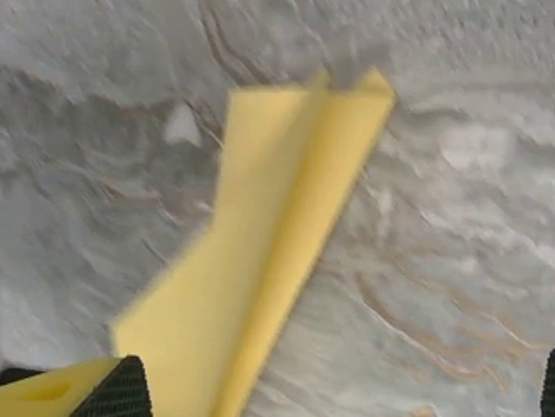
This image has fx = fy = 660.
Tell me the distance between the camera and point (x=442, y=384). Answer in centimetres.
Answer: Approximately 21.4 centimeters.
Point (x=211, y=137) and point (x=334, y=272): distance? Answer in centimetres.
Answer: Approximately 8.1 centimeters.
What's the depth to point (x=481, y=88)? Answer in centimetres.
Answer: Approximately 20.6 centimeters.
How far is it from point (x=481, y=88) over to point (x=454, y=372)? Answer in centimetres.
Answer: Approximately 9.1 centimeters.
